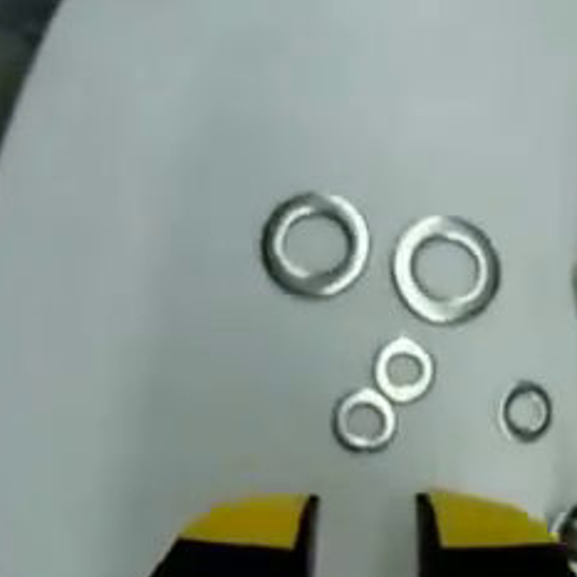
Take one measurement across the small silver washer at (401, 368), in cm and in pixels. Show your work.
Actual size ≈ 1.9 cm
Endpoints: (381, 349), (425, 392)
Size in the image = √((425 - 381)² + (392 - 349)²) = 62 px
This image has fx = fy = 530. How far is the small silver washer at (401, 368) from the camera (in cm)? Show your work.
Depth = focal length × actual size / size in the image = 530 × 1.9 / 62 = 16.2 cm
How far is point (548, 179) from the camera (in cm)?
17.7
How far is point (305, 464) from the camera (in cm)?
14.5
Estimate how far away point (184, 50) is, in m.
0.20
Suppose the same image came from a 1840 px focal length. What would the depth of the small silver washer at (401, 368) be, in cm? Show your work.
Depth = focal length × actual size / size in the image = 1840 × 1.9 / 62 = 56.4 cm
